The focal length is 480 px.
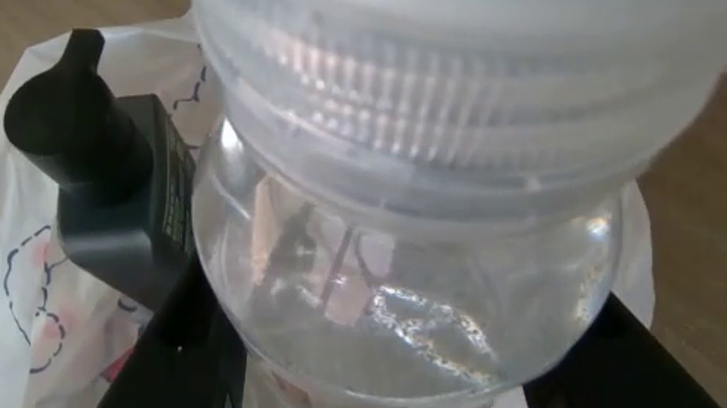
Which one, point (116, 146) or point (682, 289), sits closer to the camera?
point (116, 146)

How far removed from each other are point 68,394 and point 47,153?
5.39 inches

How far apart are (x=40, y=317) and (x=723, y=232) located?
361 millimetres

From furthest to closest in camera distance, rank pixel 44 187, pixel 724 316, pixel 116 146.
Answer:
pixel 724 316
pixel 44 187
pixel 116 146

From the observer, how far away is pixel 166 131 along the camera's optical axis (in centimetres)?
17.5

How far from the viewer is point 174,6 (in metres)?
0.335

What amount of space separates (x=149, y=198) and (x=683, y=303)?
27.9cm

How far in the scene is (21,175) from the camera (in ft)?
0.608

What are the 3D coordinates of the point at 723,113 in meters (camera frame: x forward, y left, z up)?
(0.315, -0.223, 0.056)

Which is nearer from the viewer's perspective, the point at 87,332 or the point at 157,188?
the point at 157,188

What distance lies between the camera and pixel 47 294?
0.195 metres

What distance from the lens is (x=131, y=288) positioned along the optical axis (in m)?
0.177

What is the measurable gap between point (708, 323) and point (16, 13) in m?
0.478

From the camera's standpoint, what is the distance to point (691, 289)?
0.901 feet

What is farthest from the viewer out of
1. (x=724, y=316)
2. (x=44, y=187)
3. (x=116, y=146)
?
(x=724, y=316)

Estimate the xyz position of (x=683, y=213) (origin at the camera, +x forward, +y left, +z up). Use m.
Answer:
(0.294, -0.188, -0.006)

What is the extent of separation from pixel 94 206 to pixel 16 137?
31 millimetres

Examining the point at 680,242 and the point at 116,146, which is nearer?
the point at 116,146

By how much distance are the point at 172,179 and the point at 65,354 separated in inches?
4.21

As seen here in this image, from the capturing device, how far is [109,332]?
225 mm

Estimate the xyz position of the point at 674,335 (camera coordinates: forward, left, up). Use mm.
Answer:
(263, -166, -70)

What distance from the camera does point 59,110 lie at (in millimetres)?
133

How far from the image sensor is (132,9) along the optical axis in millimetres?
331
